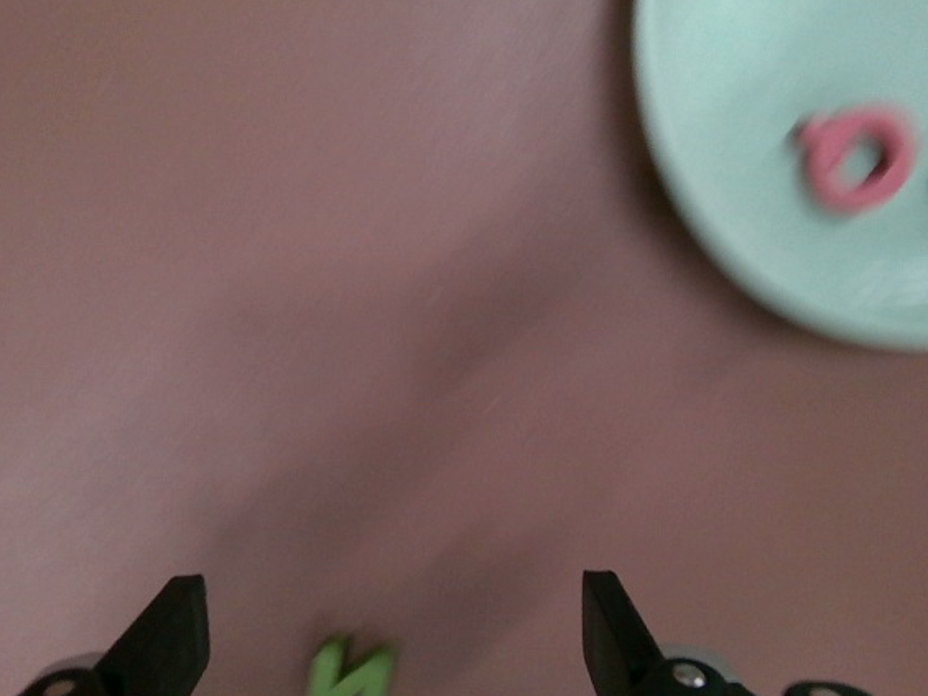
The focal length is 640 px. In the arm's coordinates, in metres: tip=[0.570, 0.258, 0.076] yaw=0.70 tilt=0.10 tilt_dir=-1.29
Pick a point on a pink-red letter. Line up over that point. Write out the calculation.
Pink-red letter: pixel (856, 157)
Where the gripper would land: (414, 466)
Error right in the picture ≈ 0.149 m
Error up in the picture ≈ 0.111 m
Picture right, in the arm's axes = (cos(yaw), sin(yaw)) = (cos(0.70), sin(0.70)) = (0.765, 0.644)
Picture up, in the arm's axes = (-sin(yaw), cos(yaw)) = (-0.644, 0.765)
Move = error right × picture right + error up × picture up = 0.149 × (0.765, 0.644) + 0.111 × (-0.644, 0.765) = (0.043, 0.181) m
Target = tip + move = (0.570, 0.258) + (0.043, 0.181) = (0.613, 0.439) m
Length of the move = √(0.043² + 0.181²) = 0.186 m
Lined up already (within 0.02 m)? 0.186 ≥ 0.02, so no
